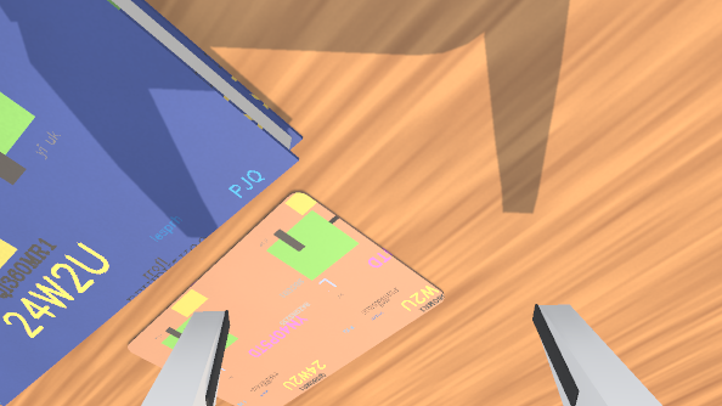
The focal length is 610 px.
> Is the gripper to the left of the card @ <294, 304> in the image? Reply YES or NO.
NO
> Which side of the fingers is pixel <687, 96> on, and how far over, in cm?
right: 6.3 cm
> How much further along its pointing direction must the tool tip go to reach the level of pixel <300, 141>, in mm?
22 mm
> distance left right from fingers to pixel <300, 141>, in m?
left: 0.018 m
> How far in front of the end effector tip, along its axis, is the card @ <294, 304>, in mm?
30 mm
